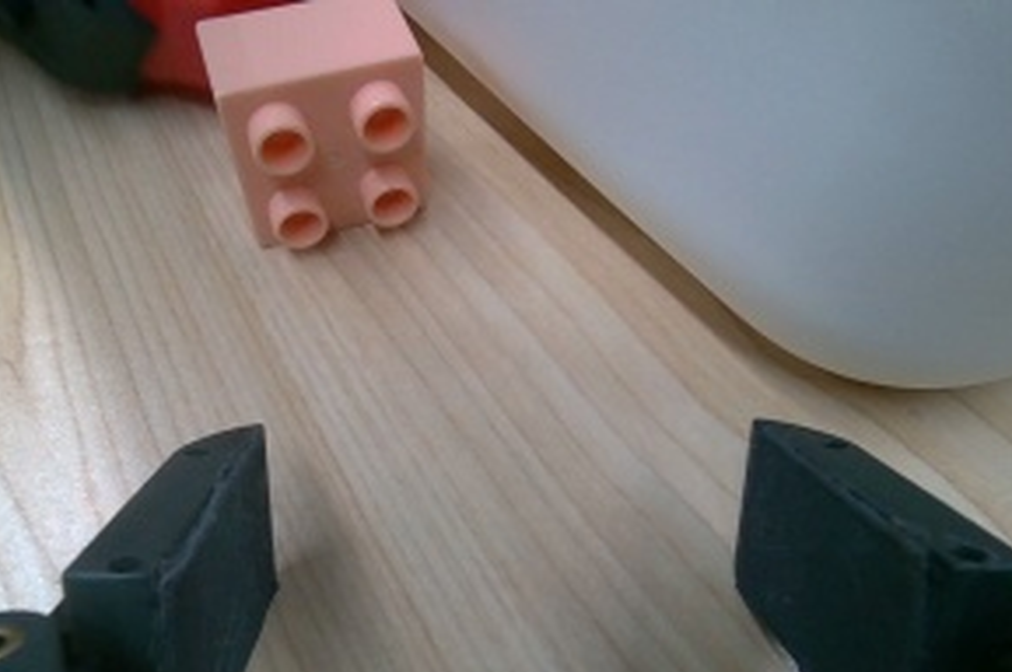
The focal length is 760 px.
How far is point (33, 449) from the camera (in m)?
0.116
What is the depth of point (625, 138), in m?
0.116
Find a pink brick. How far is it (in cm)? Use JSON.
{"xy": [313, 61], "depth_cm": 11.4}
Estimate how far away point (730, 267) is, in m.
0.111
